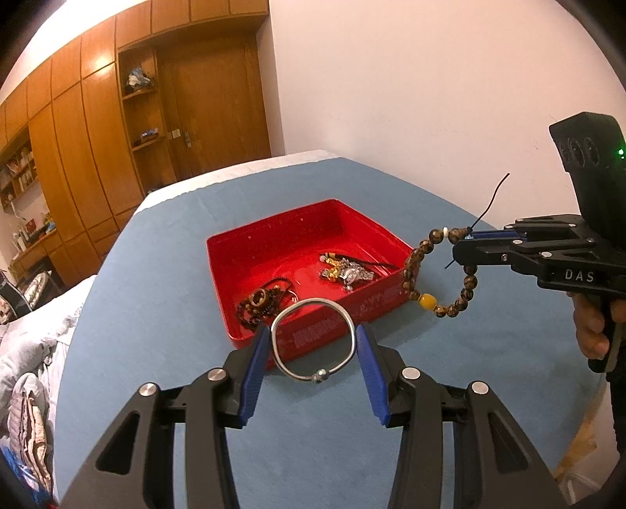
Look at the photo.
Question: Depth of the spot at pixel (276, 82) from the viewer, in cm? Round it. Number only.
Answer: 160

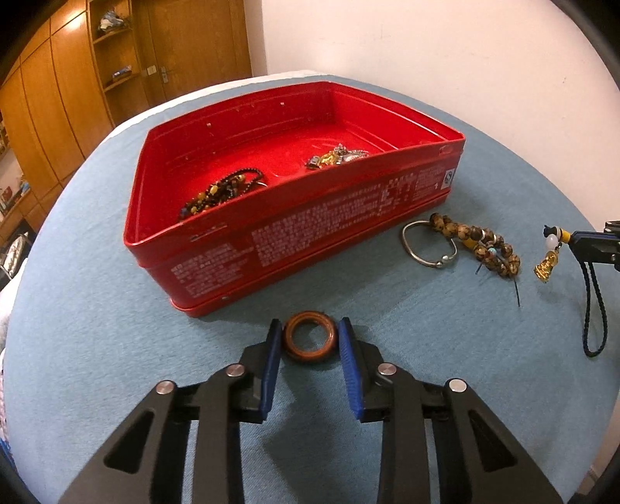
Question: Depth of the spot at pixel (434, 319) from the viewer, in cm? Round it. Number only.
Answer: 12

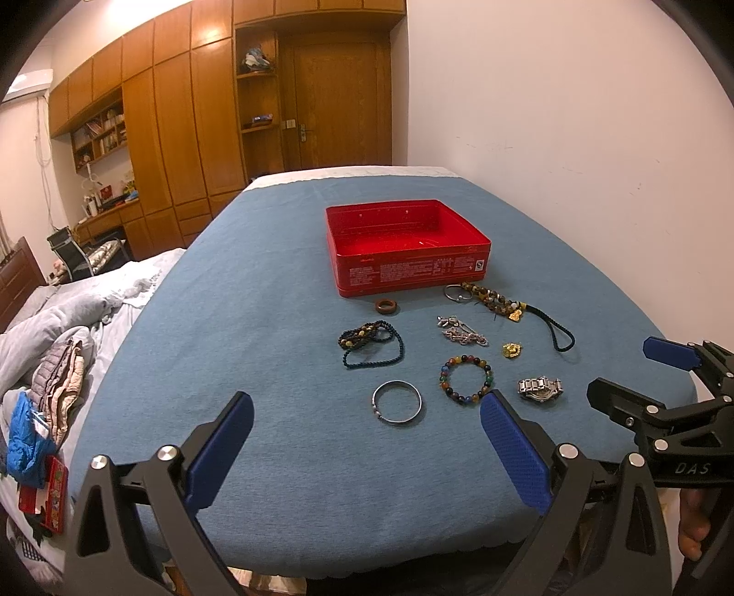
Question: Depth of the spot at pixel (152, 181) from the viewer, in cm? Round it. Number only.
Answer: 173

